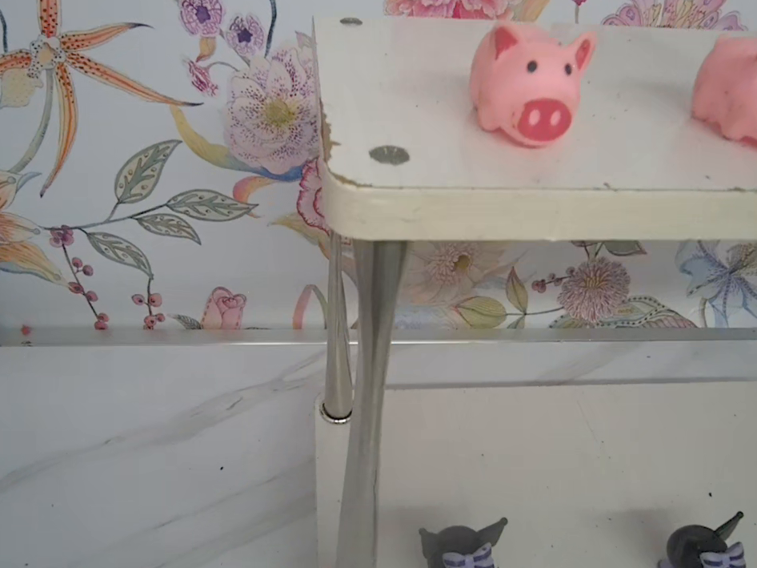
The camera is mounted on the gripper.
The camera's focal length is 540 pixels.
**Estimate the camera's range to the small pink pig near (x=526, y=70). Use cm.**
15.7cm

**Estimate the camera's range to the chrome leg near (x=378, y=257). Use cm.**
16.6cm

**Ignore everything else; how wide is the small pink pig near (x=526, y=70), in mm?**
34mm

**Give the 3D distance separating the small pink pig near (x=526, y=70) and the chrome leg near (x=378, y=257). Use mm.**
67mm

